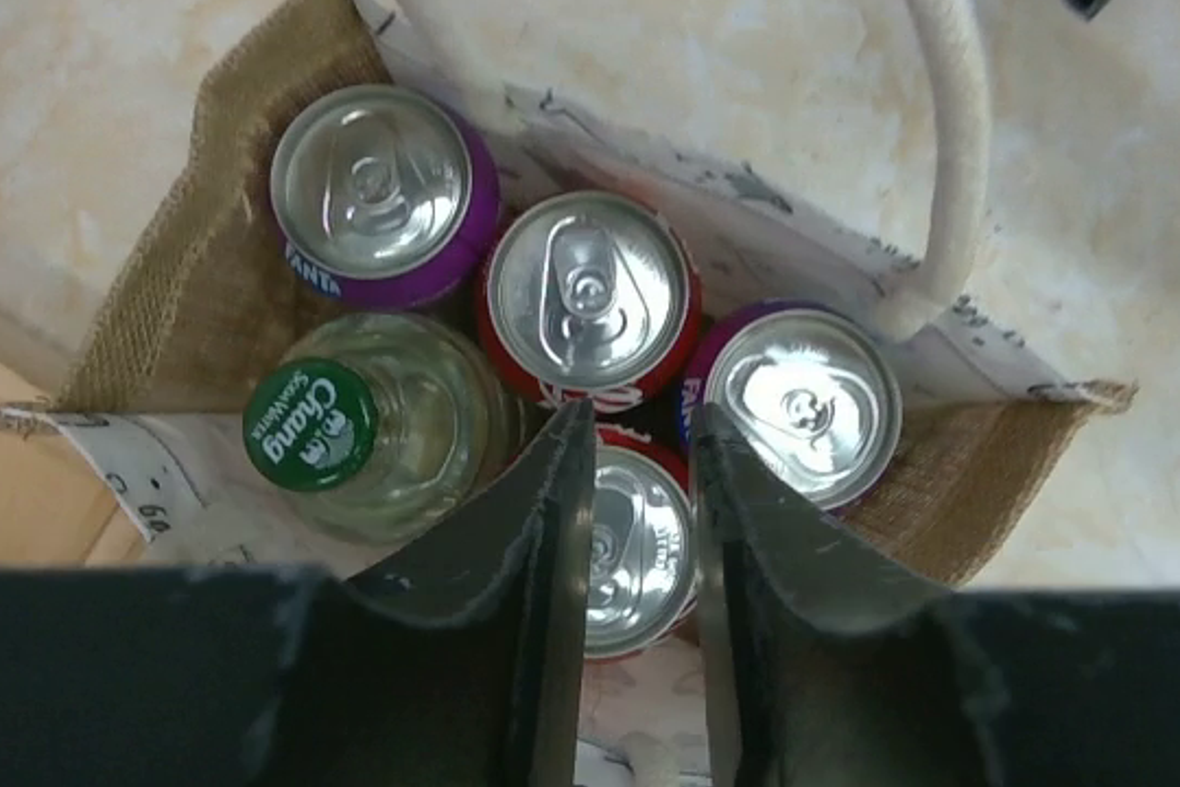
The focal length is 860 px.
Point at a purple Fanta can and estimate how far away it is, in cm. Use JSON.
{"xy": [379, 197], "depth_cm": 22.9}
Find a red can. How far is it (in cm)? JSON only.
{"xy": [588, 289], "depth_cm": 22.8}
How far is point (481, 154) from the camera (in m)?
0.24
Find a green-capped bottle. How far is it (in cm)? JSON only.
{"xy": [315, 425], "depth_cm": 16.7}
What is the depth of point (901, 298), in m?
0.20
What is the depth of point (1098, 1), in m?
0.27
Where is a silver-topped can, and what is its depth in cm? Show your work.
Position in the image: (639, 547)
Edge pixels: (638, 651), (650, 443)
Span in pixels = √((650 - 638)² + (651 - 443)²) = 208 px
Physical span ≈ 5.3 cm
Distance from the camera = focal length × physical span / span in pixels = 860 × 5.3 / 208 = 21.9 cm
